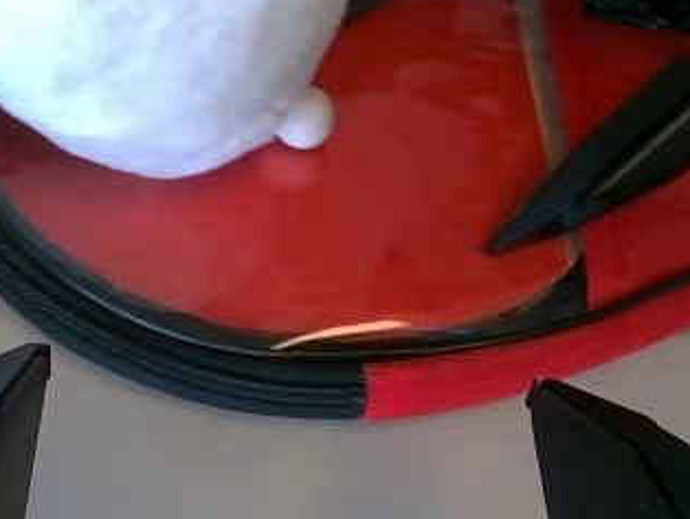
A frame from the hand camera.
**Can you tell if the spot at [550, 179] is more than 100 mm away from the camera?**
yep

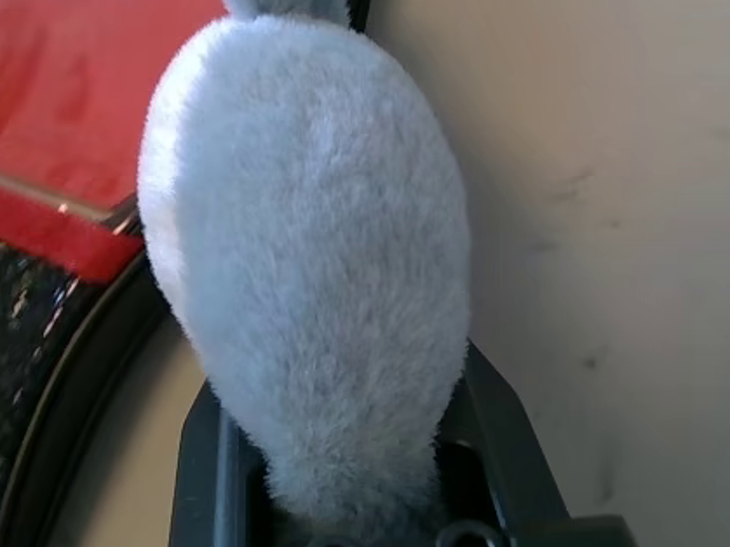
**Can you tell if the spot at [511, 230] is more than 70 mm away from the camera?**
yep

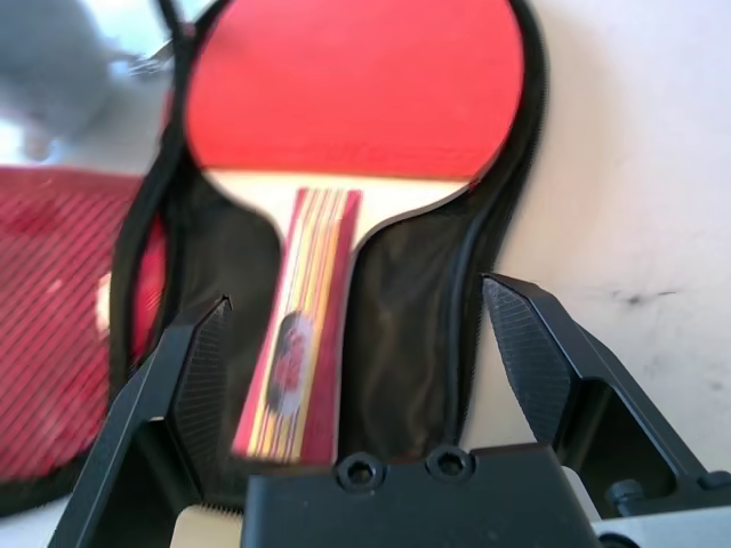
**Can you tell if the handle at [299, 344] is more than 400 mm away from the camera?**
nope

